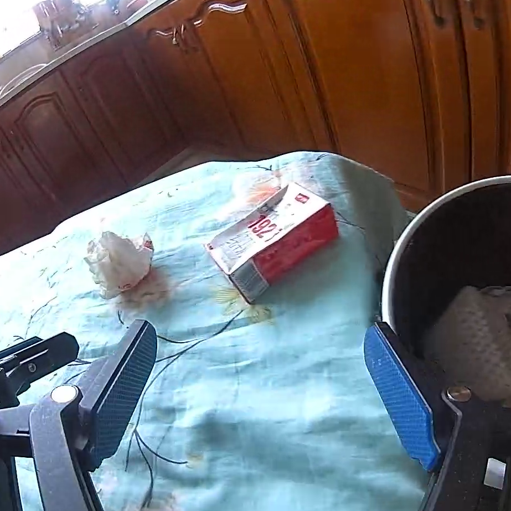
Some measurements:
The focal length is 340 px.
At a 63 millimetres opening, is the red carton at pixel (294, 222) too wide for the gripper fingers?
No.
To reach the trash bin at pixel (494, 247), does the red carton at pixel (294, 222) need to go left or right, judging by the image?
Right.
